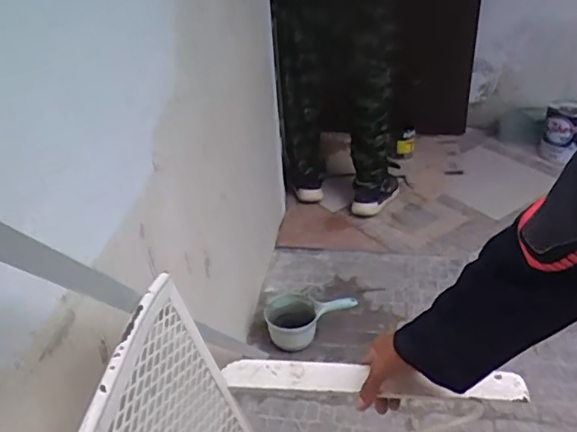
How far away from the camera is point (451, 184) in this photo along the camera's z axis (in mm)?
2083

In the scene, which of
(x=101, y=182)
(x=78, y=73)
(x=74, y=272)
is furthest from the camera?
(x=101, y=182)

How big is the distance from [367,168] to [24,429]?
1471 mm

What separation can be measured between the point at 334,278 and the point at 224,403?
3.307ft

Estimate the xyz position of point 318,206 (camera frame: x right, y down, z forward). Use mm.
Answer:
(107, -33, 2011)

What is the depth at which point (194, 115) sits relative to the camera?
106.7cm

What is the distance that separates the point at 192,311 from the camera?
1129 millimetres

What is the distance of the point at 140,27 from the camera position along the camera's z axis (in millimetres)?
732

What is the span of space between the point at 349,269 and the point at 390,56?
2.212ft

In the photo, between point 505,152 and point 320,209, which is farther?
point 505,152

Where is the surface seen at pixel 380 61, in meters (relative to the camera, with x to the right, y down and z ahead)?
(0.288, -0.484, 1.782)

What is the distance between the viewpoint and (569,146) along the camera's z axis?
218.7 centimetres

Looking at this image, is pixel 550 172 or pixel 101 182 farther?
pixel 550 172

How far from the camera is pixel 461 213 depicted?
1.884 metres

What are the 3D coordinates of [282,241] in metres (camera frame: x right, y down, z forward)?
(-0.021, 0.084, 1.869)

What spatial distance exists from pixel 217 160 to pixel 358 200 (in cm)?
85.4

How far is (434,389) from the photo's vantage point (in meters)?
0.707

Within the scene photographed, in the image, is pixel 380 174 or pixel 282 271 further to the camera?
pixel 380 174

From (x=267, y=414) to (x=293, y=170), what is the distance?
2.950 feet

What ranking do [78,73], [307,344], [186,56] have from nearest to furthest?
[78,73] < [186,56] < [307,344]

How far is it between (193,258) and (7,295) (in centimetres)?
54.3

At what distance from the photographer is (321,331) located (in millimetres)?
1481

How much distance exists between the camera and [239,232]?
1329mm
